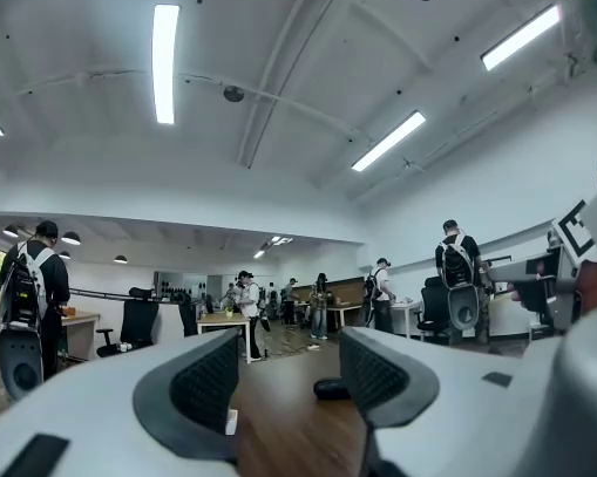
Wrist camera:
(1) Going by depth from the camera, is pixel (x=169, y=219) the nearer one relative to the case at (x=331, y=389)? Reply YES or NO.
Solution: NO.
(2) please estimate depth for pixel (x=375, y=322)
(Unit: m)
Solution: 2.98 meters.
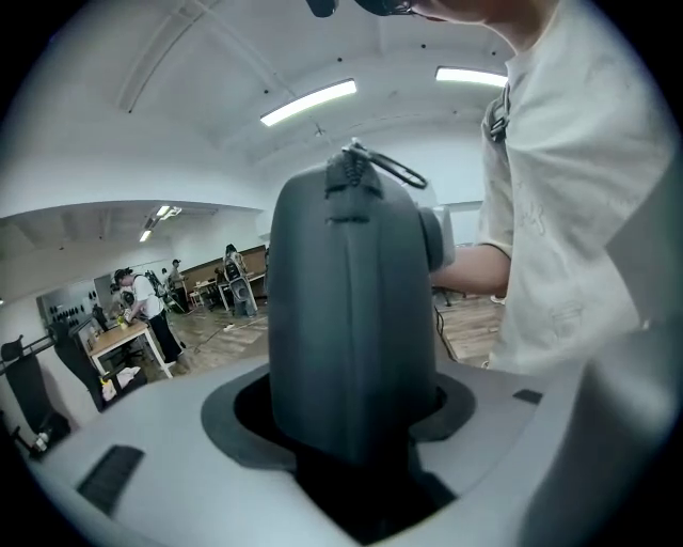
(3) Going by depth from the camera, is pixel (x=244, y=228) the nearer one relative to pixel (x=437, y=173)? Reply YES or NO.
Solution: NO.
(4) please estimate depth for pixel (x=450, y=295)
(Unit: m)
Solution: 2.27 meters.
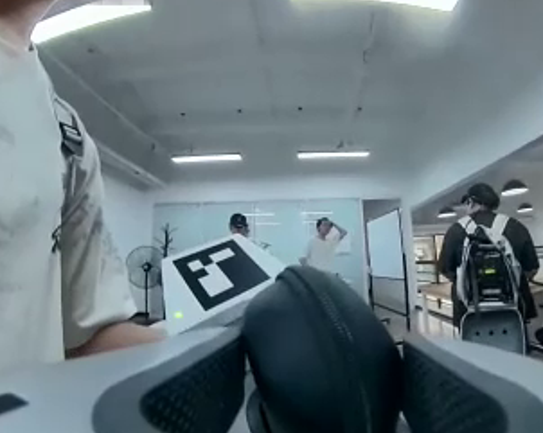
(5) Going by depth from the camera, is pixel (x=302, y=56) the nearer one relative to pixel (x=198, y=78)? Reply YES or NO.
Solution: YES.
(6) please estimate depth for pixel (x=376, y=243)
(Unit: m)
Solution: 3.77 meters.
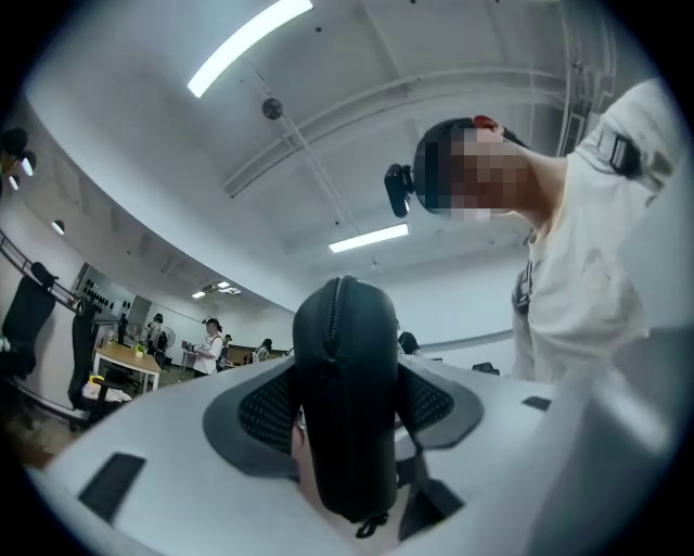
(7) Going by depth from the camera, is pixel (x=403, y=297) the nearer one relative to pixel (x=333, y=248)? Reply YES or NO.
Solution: NO.
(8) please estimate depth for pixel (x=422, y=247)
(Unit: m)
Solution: 3.12 meters.
